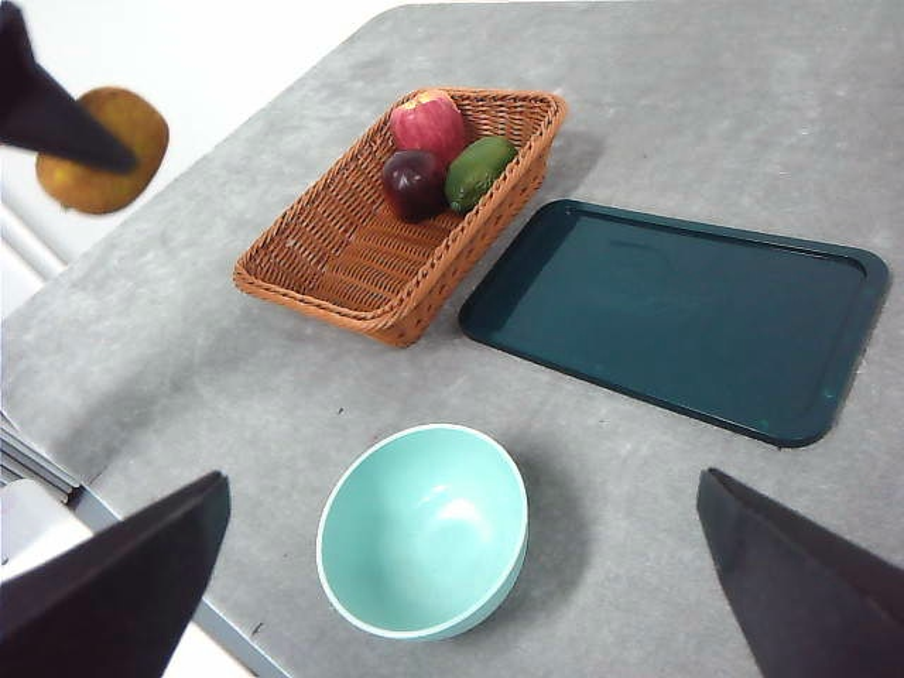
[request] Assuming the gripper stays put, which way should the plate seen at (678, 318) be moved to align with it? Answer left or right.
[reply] Left
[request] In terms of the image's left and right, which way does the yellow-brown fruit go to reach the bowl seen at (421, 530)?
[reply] Right
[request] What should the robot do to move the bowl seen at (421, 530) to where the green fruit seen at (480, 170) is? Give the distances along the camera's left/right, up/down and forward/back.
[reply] Right: 4.0 cm, up: 25.8 cm and forward: 14.6 cm
